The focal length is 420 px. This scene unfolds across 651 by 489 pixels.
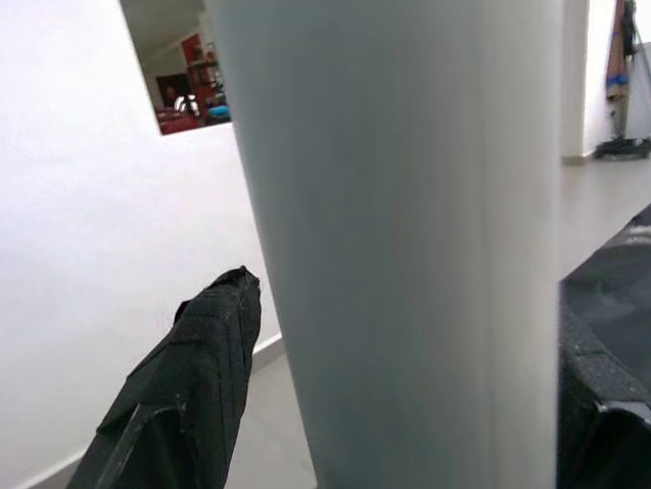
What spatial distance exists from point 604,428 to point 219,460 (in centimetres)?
6.1

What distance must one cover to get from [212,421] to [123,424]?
0.58 inches

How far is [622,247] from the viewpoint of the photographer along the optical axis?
377 mm

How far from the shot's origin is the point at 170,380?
6.6cm

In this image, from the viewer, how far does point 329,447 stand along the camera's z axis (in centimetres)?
6.8

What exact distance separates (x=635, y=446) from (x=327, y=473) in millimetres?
46

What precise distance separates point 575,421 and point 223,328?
6.0 centimetres

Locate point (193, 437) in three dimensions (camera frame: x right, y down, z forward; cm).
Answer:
(-2.1, 3.0, 6.5)

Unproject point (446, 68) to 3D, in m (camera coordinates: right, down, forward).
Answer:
(0.013, -0.020, 0.046)

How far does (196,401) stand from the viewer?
2.59 inches

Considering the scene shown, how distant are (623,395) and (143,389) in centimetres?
7.2

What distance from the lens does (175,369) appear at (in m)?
0.067

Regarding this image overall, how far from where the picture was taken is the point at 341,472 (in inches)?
2.70

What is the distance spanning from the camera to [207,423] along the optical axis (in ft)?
0.228

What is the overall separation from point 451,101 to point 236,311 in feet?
0.198

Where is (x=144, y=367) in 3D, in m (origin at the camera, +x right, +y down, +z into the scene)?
(-0.030, 0.021, 0.069)

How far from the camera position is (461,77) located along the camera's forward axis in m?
0.047

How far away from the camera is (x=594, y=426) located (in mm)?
61
